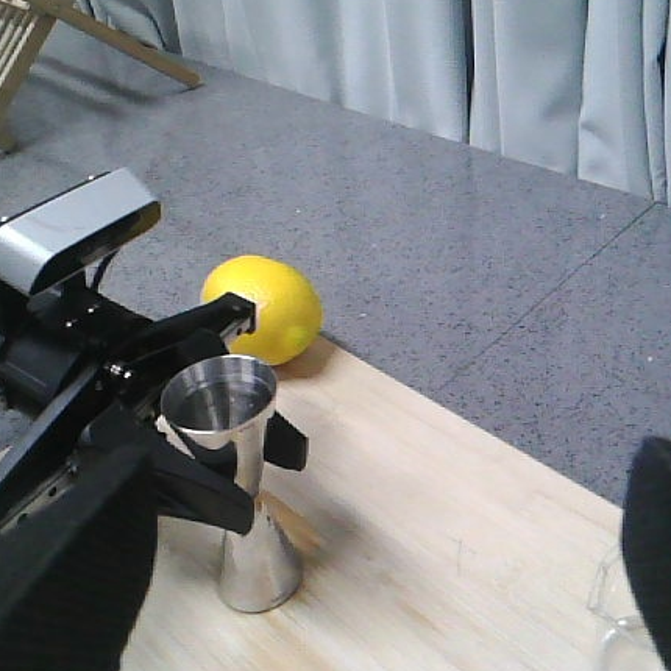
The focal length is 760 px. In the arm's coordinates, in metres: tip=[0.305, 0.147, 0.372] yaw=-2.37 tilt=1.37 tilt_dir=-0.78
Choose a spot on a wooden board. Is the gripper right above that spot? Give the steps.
Wooden board: pixel (451, 553)
Where the gripper would land: below the picture
Gap right in the picture ≈ 0.009 m
Gap up in the picture ≈ 0.166 m
Picture right, in the arm's axes = (cos(yaw), sin(yaw)) = (cos(-2.37), sin(-2.37)) = (-0.717, -0.697)
Picture up, in the arm's axes = (-sin(yaw), cos(yaw)) = (0.697, -0.717)
Move = gap right · picture right + gap up · picture up = 0.009 · (-0.717, -0.697) + 0.166 · (0.697, -0.717) = (0.109, -0.125) m
Target = tip + move = (0.305, 0.147) + (0.109, -0.125) = (0.414, 0.022) m
Distance to move = √(0.109² + (-0.125)²) = 0.166 m
Lined up (within 0.02 m)? 0.166 ≥ 0.02, so no
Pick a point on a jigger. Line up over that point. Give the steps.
Jigger: pixel (216, 404)
Where the gripper would land: below the picture
Gap right in the picture ≈ -0.086 m
Gap up in the picture ≈ 0.164 m
Picture right, in the arm's axes = (cos(yaw), sin(yaw)) = (cos(-2.37), sin(-2.37)) = (-0.717, -0.697)
Picture up, in the arm's axes = (-sin(yaw), cos(yaw)) = (0.697, -0.717)
Move = gap right · picture right + gap up · picture up = -0.086 · (-0.717, -0.697) + 0.164 · (0.697, -0.717) = (0.176, -0.058) m
Target = tip + move = (0.305, 0.147) + (0.176, -0.058) = (0.481, 0.089) m
Distance to move = √(0.176² + (-0.058)²) = 0.185 m
Lined up already (within 0.02 m)? 0.185 ≥ 0.02, so no
